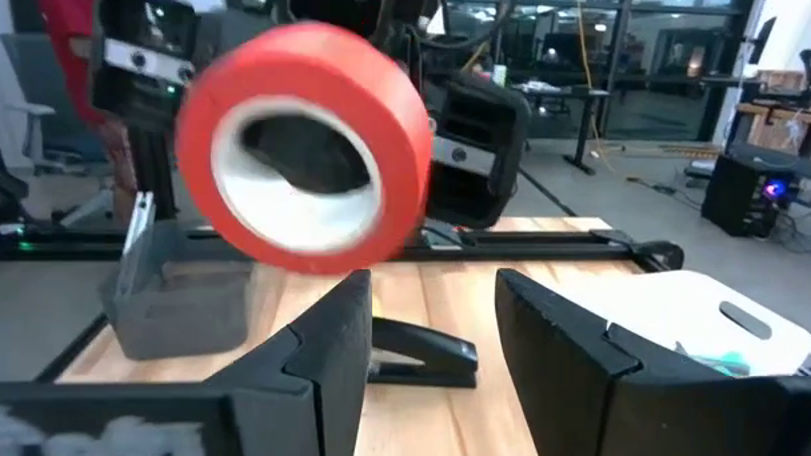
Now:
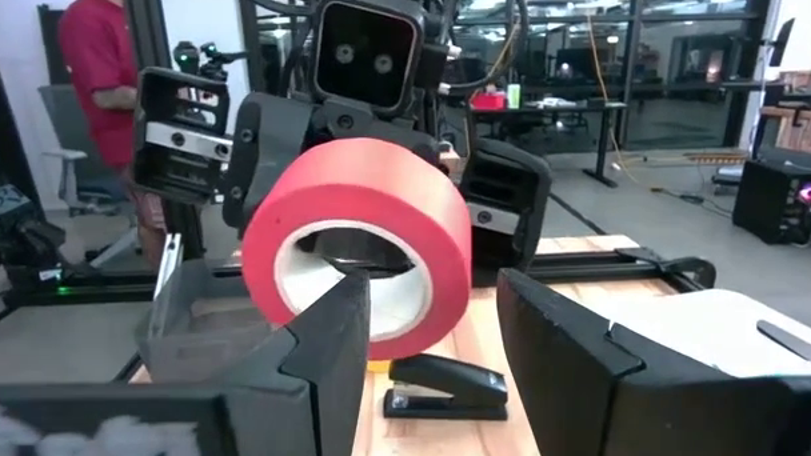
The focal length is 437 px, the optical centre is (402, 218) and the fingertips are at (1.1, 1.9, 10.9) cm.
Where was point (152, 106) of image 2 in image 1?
[113, 24]
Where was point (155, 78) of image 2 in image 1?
out of view
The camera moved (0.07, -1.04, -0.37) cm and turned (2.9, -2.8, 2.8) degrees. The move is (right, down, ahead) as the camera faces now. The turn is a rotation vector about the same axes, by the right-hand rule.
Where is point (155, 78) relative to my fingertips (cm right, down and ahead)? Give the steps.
In image 1: out of view, so can't triangulate
Depth by eye ≈ 18.8 cm
Right of the camera ≈ -10.8 cm
Down from the camera ≈ -6.1 cm
From the fingertips = (right, down, depth) - fingertips = (-10.8, -6.1, 18.8) - (1.1, 1.9, 10.9) = (-11.9, -8.0, 7.9) cm
Is that point where the fingertips would close? no
